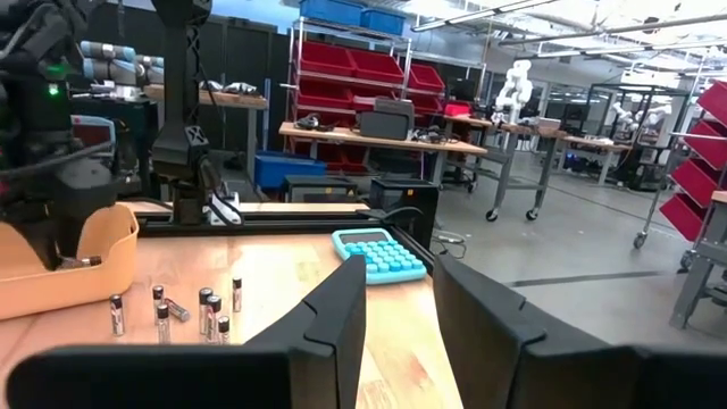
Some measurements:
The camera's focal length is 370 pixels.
After rotating the picture a whole turn, is the calculator on the right or left of the small dark cylindrical battery at column 117, row 306?
Answer:
Right
If the photo were rotated 180 degrees, which side of the calculator would the small dark cylindrical battery at column 117, row 306 be on, right or left?
Answer:
Right
Of the statements the calculator is nearer or the small dark cylindrical battery at column 117, row 306 is nearer, regarding closeness to the lens, which one holds?
Answer:
The small dark cylindrical battery is nearer
Is the sign of range_to(the calculator) minus range_to(the small dark cylindrical battery at column 117, row 306) positive or negative?
Answer:
Positive
